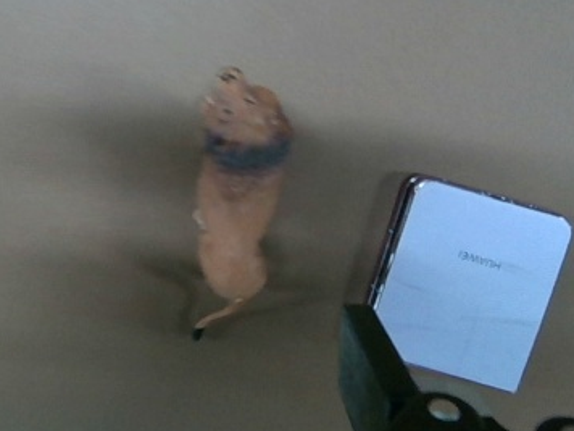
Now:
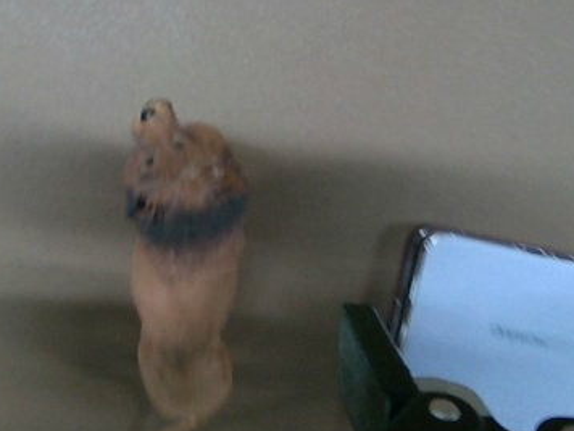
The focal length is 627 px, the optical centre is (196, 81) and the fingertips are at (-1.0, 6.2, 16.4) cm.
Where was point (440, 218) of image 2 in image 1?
[428, 170]
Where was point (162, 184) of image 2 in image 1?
[236, 128]
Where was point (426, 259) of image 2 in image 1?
[414, 200]
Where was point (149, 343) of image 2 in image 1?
[209, 243]
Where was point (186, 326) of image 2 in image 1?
[239, 232]
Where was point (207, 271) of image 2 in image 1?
[259, 193]
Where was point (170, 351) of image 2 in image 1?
[225, 249]
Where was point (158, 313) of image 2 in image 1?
[219, 222]
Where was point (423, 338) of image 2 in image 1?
[406, 259]
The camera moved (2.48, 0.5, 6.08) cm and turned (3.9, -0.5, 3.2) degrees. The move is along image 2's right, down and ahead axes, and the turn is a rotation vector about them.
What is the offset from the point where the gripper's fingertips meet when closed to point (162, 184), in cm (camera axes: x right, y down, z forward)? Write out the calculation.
Same point in image 1: (236, 128)
Lens distortion: small
Corrected for the turn = (236, 128) rotated by (-3.9, 0.5, -3.2) degrees = (246, 169)
Parallax in x = 246 − 162 = 84 px
Pixels from centre = 246 − 196 = 50 px
Depth = (focal length × move right − pixels from centre × move ahead) / parallax = (627 × 2.48 − 50 × 6.08) / 84 = (1554.96 − 304) / 84 = 1250.96 / 84 = 14.9 cm
Right of the camera = (x − centre x) × depth / focal length = (162 − 196) × 14.9 / 627 = -0.8 cm
Down from the camera = (y − centre y) × depth / focal length = (184 − 81) × 14.9 / 627 = 2.4 cm
From the fingertips = (right, down, depth) − fingertips = (-0.8, 2.4, 14.9) − (-1.0, 6.2, 16.4) = (0.2, -3.8, -1.5) cm
Between the fingers? no
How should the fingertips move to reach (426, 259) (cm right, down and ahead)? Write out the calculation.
Same point in image 1: (414, 200)
Lens distortion: small
Corrected for the turn = (414, 200) rotated by (-3.9, 0.5, -3.2) degrees = (431, 232)
Parallax in y = 232 − 259 = -27 px
Pixels from centre = 232 − 81 = 151 px
Depth = (focal length × move down − pixels from centre × move ahead) / parallax = (627 × 0.5 − 151 × 6.08) / (-27) = (313.5 − 918.08) / (-27) = -604.58 / (-27) = 22.4 cm
Right of the camera = (x − centre x) × depth / focal length = (426 − 196) × 22.4 / 627 = 8.2 cm
Down from the camera = (y − centre y) × depth / focal length = (259 − 81) × 22.4 / 627 = 6.4 cm
From the fingertips = (right, down, depth) − fingertips = (8.2, 6.4, 22.4) − (-1.0, 6.2, 16.4) = (9.2, 0.2, 6.0) cm
Between the fingers? no
